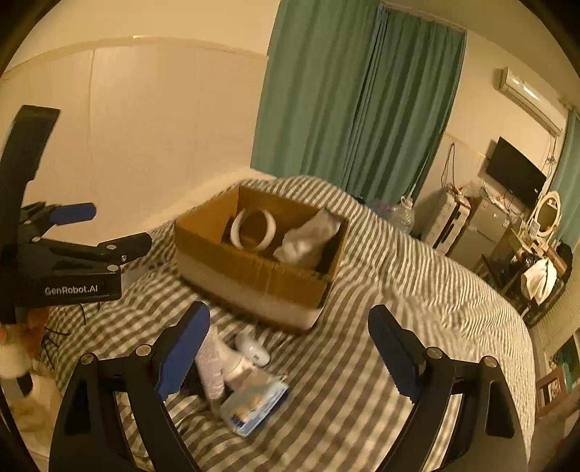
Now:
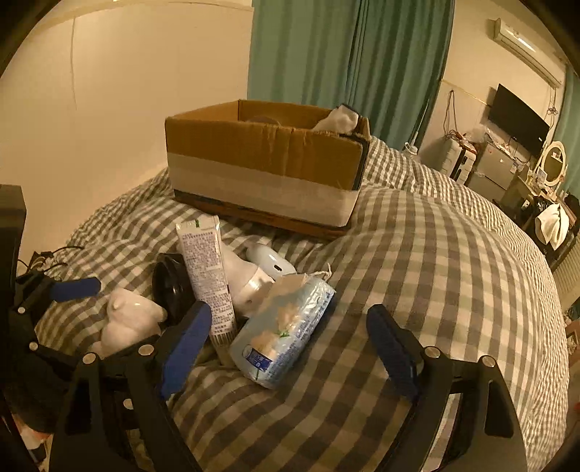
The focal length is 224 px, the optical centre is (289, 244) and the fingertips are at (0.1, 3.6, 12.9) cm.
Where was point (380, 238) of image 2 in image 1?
[330, 348]
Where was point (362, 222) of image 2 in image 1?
[324, 326]
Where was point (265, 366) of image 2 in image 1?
[241, 425]
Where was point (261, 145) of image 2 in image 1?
[250, 271]
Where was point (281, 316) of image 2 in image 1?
[251, 399]
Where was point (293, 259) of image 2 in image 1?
[269, 346]
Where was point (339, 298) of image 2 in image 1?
[290, 391]
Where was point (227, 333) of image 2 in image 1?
[218, 398]
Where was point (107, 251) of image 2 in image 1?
[126, 318]
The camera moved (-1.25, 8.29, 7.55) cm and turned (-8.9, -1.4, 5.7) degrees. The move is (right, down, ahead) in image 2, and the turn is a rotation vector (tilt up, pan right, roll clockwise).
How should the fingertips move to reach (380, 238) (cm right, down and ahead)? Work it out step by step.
Match in image 1: (330, 348)
Lens distortion: too large to triangulate
Estimated depth: about 17.8 cm
Right of the camera: about 7.7 cm
Down from the camera: about -0.5 cm
Offset = (right, down, depth) - fingertips = (7.7, -0.5, 17.8) - (0.1, 3.6, 12.9) = (7.6, -4.1, 4.9) cm
Would closing now pinch that exact spot? no
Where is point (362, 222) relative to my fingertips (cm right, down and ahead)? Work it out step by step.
Match in image 1: (324, 326)
Lens distortion: too large to triangulate
Estimated depth: about 22.5 cm
Right of the camera: about 7.6 cm
Down from the camera: about -2.3 cm
Offset = (right, down, depth) - fingertips = (7.6, -2.3, 22.5) - (0.1, 3.6, 12.9) = (7.5, -5.9, 9.6) cm
Would closing now pinch that exact spot? no
